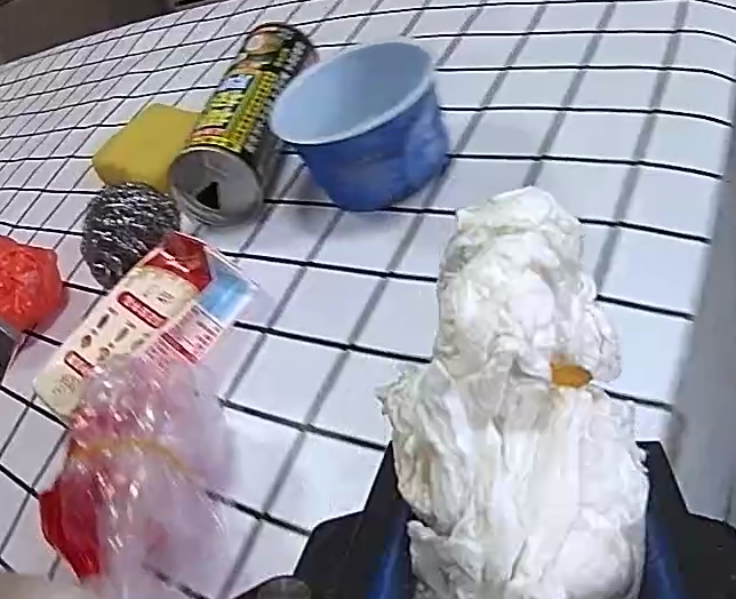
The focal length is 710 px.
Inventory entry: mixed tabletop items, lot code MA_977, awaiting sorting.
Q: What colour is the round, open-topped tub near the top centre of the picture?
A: Blue, with a paler inside
Q: Measure how far pixel <246, 517> and pixel <358, 401> are from each other. I need it in millimetres. Digits only.
A: 62
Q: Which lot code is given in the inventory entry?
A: The lot code in the entry is MA_977.
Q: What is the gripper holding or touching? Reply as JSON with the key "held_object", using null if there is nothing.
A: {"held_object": "crumpled white tissue"}
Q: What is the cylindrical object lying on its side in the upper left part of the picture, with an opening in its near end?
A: It is an opened metal drink can.
